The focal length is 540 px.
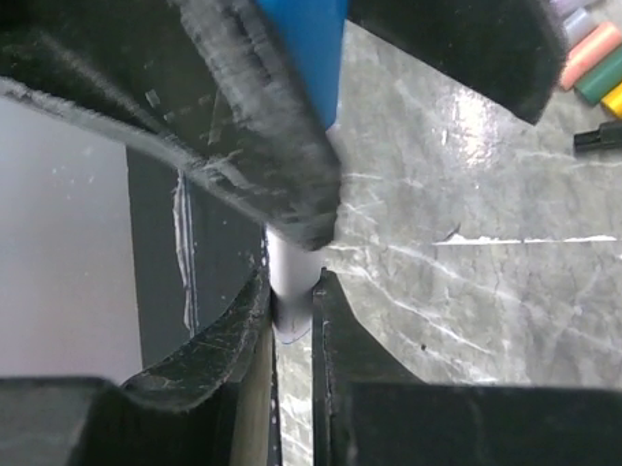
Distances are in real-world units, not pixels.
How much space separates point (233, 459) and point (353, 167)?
23.9 cm

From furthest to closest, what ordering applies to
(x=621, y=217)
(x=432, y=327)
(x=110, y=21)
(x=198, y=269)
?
(x=198, y=269) → (x=432, y=327) → (x=621, y=217) → (x=110, y=21)

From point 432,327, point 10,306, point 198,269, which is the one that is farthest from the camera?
point 10,306

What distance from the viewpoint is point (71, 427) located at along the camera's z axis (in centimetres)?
3.5

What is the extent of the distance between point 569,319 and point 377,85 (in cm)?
15.3

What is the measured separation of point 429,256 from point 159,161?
0.665 feet

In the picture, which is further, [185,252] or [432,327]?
[185,252]

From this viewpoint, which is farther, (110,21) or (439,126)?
(439,126)

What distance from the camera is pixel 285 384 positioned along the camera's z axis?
338 mm

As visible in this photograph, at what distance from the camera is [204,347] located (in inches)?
3.61

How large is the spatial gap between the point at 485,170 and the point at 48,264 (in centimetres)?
36.7

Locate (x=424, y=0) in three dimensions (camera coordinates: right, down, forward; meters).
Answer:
(0.020, -0.041, 0.094)

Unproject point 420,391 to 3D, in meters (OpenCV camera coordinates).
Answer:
(0.007, 0.010, 0.034)

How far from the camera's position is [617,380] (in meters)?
0.24

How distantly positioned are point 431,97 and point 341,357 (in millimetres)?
218

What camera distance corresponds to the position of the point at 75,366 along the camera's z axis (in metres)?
0.44

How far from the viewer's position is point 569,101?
24.3 centimetres

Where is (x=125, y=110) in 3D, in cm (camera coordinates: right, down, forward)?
(-2.8, -1.9, 8.1)

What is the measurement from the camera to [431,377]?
0.29 meters

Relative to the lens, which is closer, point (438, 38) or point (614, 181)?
point (438, 38)

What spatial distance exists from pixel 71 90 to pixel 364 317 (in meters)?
0.24

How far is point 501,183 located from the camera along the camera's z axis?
0.26 metres

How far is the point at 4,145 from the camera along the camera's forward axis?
482 millimetres
